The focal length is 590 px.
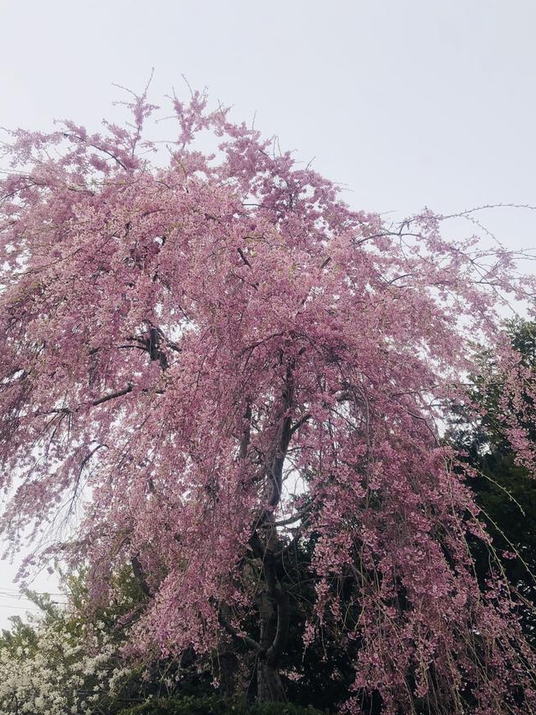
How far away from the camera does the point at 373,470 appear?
417 cm

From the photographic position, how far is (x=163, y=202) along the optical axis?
426cm

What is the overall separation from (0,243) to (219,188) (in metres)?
2.55

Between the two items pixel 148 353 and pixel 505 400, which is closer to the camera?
pixel 505 400

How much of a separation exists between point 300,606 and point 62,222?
5858mm

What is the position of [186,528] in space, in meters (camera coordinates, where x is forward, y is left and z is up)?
(4.35, 0.59, -1.24)

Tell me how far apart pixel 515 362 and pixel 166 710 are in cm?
429

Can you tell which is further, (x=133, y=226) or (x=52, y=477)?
(x=52, y=477)

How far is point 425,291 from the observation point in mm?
4921

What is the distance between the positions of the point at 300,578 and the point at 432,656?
3795 millimetres

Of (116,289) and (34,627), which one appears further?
(34,627)

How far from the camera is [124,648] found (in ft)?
25.3

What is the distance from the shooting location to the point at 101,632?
9.59 m

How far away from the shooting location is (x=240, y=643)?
814 centimetres

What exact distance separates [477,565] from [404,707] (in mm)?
6448

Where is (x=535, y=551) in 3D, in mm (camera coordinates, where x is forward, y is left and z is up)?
(12269, -5525, -3988)

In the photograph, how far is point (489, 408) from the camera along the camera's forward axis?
5.90 meters

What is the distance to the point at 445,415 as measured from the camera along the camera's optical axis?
5296mm

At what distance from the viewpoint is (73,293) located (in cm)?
414

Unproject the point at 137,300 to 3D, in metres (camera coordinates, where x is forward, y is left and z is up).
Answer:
(4.17, 0.93, 0.41)

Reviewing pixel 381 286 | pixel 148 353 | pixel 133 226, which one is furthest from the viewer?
pixel 148 353

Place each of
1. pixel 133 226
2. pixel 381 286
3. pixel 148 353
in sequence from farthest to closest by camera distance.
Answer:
pixel 148 353, pixel 381 286, pixel 133 226

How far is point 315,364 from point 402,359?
31.9 inches
